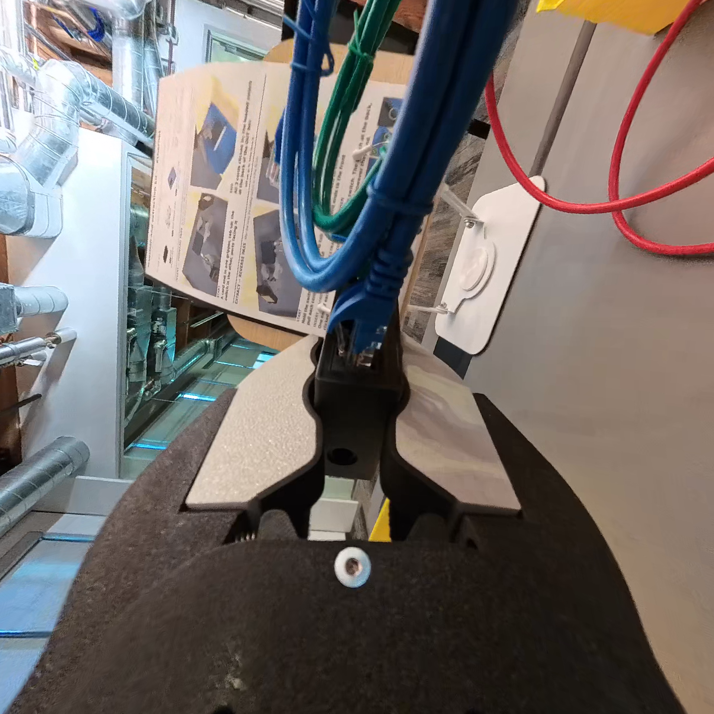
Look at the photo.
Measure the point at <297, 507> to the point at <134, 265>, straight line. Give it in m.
About 3.926 m

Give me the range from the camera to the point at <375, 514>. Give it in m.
About 0.651 m

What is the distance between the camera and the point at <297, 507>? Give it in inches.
About 2.8 in

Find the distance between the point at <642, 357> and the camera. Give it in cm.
About 21.5 cm

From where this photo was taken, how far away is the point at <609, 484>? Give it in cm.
About 22.0 cm

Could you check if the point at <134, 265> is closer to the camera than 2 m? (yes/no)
No

